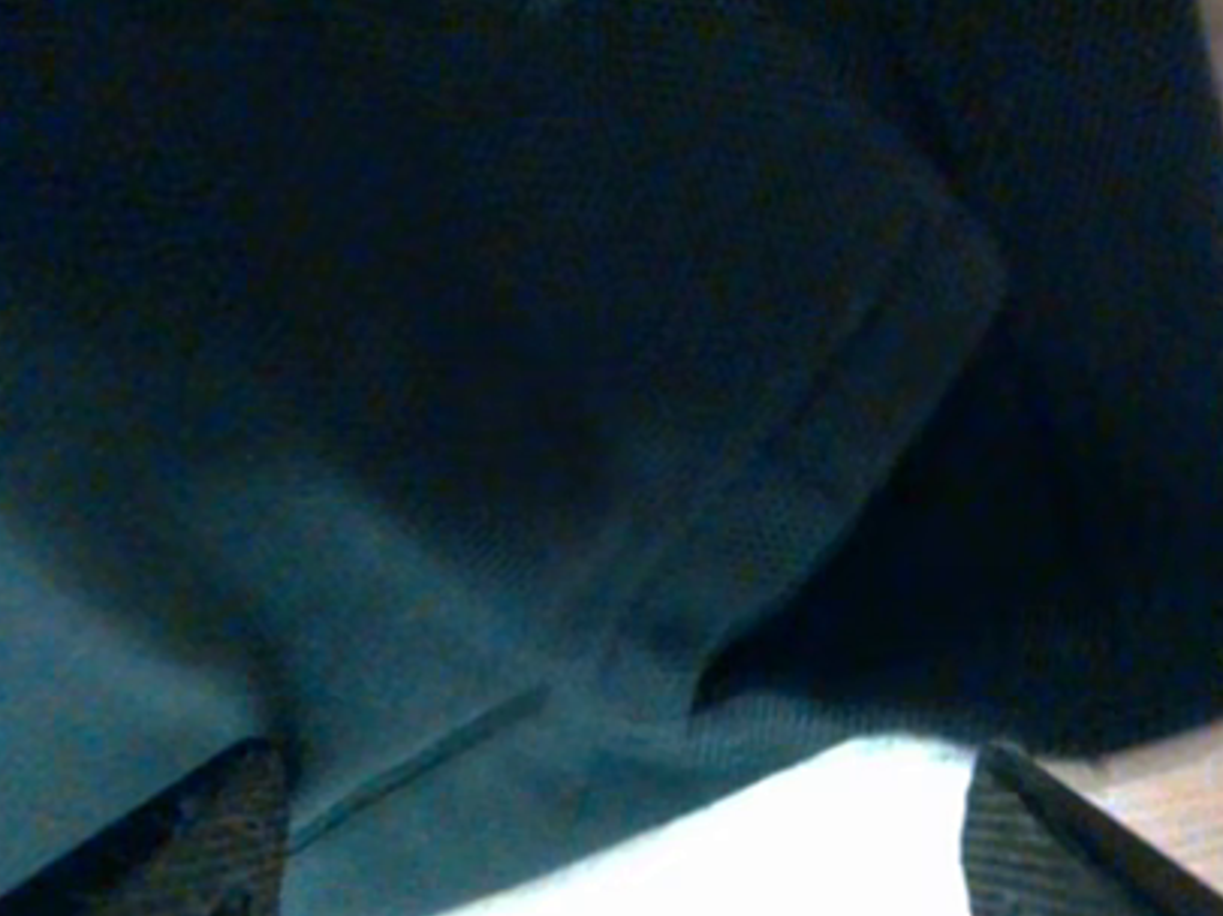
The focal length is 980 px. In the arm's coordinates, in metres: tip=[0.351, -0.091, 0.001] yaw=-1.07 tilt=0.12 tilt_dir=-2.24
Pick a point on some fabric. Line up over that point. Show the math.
Fabric: at (495, 360)
Where the gripper would land: (618, 760)
Gap right in the image ≈ -0.009 m
Gap up in the image ≈ 0.046 m
Image right, in the arm's axes = (cos(yaw), sin(yaw)) = (cos(-1.07), sin(-1.07)) = (0.480, -0.877)
Image up, in the arm's axes = (-sin(yaw), cos(yaw)) = (0.877, 0.480)
Move = gap right * image right + gap up * image up = -0.009 * (0.480, -0.877) + 0.046 * (0.877, 0.480) = (0.036, 0.030) m
New position = tip + move = (0.351, -0.091) + (0.036, 0.030) = (0.387, -0.061) m
Length of the move = sqrt(0.036^2 + 0.030^2) = 0.047 m
Lined up before the move (within 0.02 m)? 0.047 >= 0.02, so no
